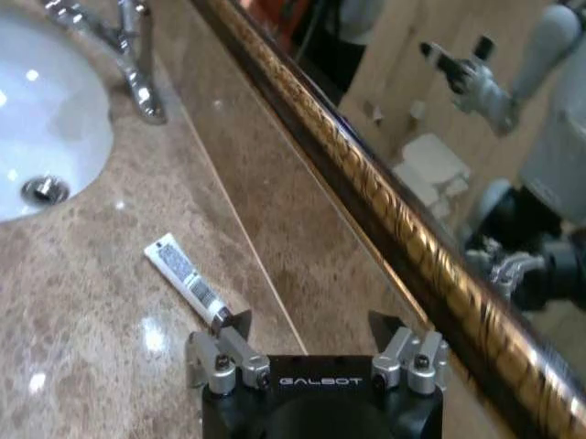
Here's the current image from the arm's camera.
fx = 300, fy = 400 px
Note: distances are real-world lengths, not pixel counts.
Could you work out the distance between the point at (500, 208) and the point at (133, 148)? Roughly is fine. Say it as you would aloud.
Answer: one thousand fourteen millimetres
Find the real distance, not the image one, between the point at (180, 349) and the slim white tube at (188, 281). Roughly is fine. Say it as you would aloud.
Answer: fifty-three millimetres
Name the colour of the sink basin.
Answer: White
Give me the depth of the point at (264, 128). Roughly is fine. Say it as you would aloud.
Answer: three hundred seventy-four millimetres
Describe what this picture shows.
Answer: A black and silver robot gripper marked GALBOT reaches over a stone washbasin counter with a small white tube on it, beside a sink, a metal faucet and an ornate gold-framed mirror reflecting a robot.
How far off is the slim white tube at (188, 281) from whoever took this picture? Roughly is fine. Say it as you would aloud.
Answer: three hundred ten millimetres
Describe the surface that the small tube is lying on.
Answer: It is lying on a shiny, brownish-pink mottled stone countertop.
